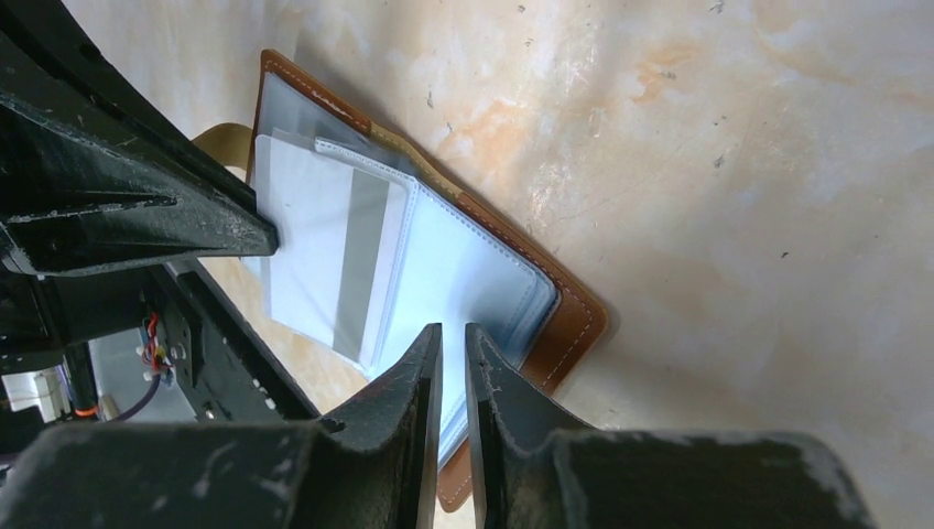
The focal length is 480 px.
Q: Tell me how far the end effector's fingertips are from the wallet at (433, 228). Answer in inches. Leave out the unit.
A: 1.3
